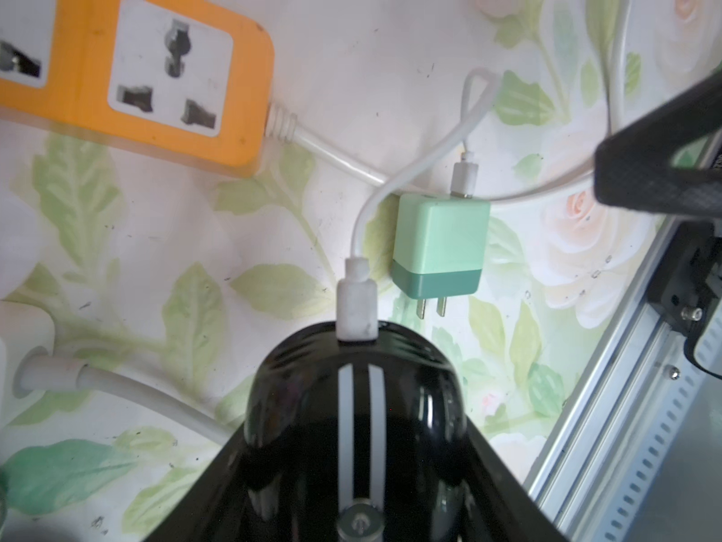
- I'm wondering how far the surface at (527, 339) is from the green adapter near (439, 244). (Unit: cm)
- 11.1 centimetres
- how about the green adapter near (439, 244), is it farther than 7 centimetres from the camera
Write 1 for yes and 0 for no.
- 1
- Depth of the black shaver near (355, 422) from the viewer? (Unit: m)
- The camera is 0.073 metres from the black shaver near (355, 422).
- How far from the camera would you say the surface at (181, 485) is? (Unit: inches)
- 5.9 inches.
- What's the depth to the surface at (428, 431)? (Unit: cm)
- About 7.4 centimetres from the camera.
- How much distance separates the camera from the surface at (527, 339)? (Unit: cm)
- The depth is 20.5 centimetres.
